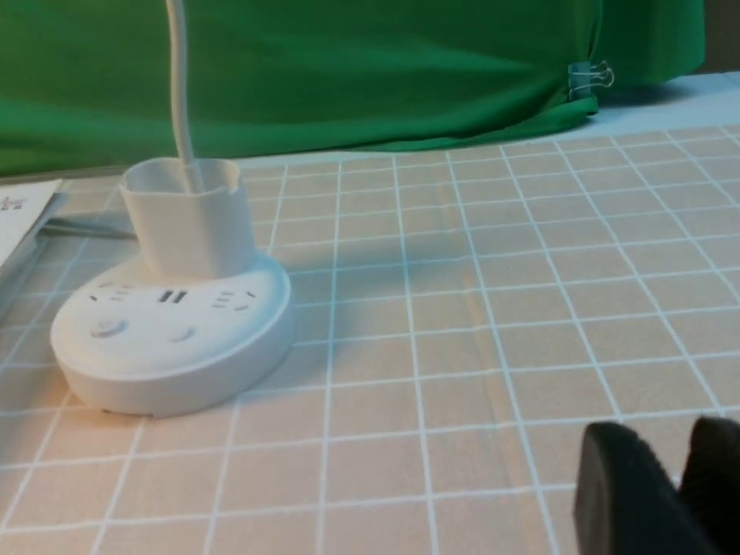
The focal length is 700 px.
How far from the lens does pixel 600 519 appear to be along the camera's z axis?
0.102 meters

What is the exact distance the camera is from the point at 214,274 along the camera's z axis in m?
0.419

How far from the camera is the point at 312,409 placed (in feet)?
1.194

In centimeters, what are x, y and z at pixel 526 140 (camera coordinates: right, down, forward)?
(14.2, -12.5, 63.5)

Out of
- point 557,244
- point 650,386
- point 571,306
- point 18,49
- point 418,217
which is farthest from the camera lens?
point 18,49

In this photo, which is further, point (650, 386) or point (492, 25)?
point (492, 25)

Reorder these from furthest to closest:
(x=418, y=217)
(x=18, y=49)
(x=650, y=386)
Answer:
(x=18, y=49)
(x=418, y=217)
(x=650, y=386)

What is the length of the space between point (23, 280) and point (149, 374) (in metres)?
0.203

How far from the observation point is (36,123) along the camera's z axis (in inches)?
24.76

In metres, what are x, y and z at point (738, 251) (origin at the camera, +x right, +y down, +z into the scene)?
(0.241, -0.017, 0.453)

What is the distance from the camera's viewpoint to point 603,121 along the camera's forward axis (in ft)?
2.160

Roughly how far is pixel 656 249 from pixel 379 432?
24.0 centimetres

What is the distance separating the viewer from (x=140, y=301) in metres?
0.406

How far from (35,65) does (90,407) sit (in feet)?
1.179

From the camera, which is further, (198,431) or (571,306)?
(571,306)

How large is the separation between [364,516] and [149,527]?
0.095 meters

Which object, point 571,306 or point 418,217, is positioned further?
point 418,217

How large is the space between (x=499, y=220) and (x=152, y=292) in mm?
251

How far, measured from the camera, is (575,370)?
0.370 metres

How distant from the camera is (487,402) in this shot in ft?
1.169

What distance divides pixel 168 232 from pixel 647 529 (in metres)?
0.361

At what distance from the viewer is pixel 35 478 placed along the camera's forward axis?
1.120 feet

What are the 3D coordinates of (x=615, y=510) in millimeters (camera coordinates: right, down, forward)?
(32, 31, 91)
